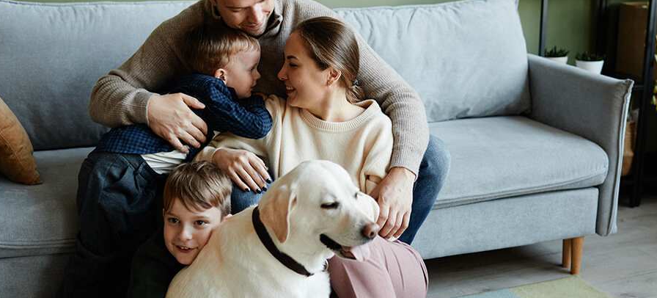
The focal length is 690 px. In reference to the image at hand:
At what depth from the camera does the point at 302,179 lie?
122cm

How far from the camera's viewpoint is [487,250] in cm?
236

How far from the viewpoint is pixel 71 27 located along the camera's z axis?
2.23 metres

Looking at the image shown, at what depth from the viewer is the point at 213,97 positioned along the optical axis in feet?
5.56

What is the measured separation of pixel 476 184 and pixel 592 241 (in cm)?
78

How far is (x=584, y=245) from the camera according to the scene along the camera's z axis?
2.51 m

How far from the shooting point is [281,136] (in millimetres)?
1751

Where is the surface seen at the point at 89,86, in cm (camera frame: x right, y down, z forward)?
(-76, -20, 222)

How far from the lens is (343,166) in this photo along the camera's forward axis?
1.72m

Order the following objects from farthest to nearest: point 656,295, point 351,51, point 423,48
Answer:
point 423,48, point 656,295, point 351,51

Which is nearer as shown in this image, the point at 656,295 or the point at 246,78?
the point at 246,78

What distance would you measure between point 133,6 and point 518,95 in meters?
1.42

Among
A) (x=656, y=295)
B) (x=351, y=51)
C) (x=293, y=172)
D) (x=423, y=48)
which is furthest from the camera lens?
(x=423, y=48)

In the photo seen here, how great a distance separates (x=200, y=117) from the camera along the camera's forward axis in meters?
1.74

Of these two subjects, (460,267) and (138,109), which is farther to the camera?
(460,267)

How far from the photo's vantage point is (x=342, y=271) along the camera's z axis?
1.49 metres

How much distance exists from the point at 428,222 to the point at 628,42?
1.49 m

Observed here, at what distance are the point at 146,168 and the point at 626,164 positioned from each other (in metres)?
2.00

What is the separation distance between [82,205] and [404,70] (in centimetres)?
125

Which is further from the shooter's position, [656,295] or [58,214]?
[656,295]

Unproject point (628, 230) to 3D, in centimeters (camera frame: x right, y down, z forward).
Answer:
(115, 31, 262)

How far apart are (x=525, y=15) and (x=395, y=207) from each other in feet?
5.55

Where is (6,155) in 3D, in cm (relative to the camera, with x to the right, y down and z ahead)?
(-84, 2, 184)
